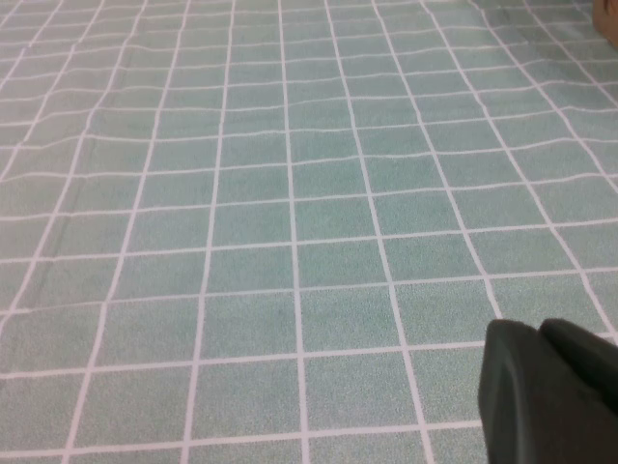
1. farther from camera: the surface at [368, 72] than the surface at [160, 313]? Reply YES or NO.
YES.
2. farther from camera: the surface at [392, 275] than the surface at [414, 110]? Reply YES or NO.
NO.
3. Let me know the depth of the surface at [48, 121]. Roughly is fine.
~44 centimeters.
